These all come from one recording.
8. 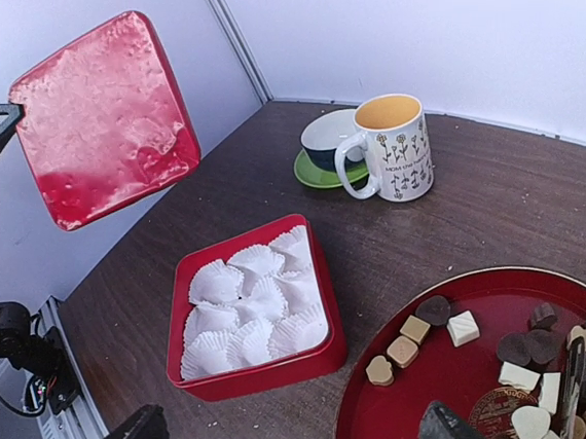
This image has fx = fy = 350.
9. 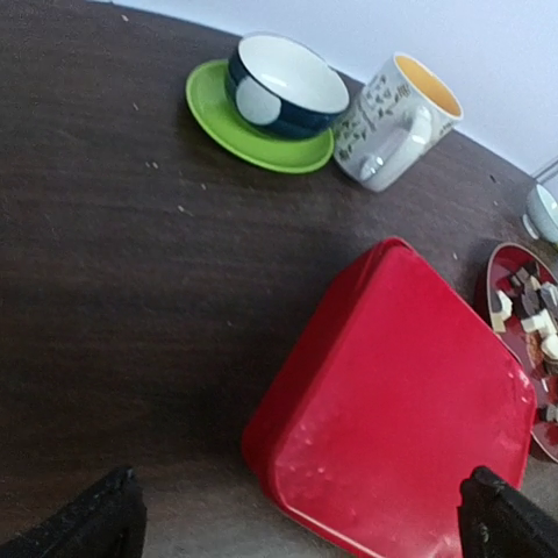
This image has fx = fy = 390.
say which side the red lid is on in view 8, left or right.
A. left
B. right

A. left

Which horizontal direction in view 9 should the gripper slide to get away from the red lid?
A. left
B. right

A. left

